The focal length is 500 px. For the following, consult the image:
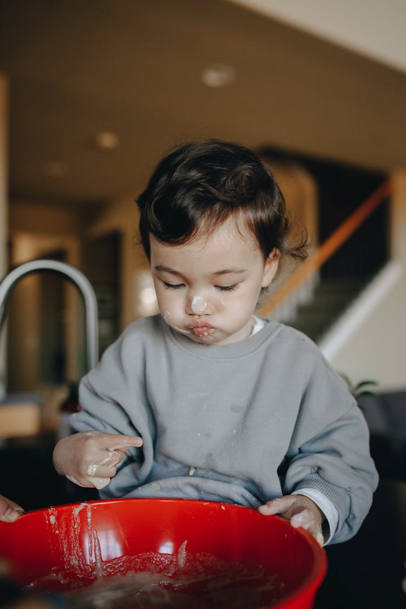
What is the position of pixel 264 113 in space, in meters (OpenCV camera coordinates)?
(0.47, -1.47, 3.88)

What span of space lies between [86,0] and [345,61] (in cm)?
153

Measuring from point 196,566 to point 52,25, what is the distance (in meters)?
2.78

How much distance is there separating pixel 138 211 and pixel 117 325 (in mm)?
6161

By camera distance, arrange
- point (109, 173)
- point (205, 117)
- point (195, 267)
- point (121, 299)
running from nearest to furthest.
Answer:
point (195, 267), point (205, 117), point (109, 173), point (121, 299)

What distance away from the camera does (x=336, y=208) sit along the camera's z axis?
7191mm

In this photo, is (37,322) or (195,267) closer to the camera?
(195,267)

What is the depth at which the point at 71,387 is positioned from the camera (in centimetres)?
107

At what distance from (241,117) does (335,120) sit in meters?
0.76

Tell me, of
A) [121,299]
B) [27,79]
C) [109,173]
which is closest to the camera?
[27,79]

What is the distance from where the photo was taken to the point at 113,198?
21.5 feet

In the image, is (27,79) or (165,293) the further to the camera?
(27,79)

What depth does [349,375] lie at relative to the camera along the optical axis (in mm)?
4828

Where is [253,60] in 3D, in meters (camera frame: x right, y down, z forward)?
(0.30, -1.45, 2.97)

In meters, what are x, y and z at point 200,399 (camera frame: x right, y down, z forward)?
(0.00, 0.13, 0.67)

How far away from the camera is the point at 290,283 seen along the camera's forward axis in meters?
5.07

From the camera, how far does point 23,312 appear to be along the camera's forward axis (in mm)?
7578

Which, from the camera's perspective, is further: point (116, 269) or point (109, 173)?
point (116, 269)

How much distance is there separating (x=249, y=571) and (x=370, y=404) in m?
2.76

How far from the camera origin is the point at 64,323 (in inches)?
293

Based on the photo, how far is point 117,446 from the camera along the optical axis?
58 centimetres

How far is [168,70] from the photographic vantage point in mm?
3105

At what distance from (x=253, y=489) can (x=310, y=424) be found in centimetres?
11
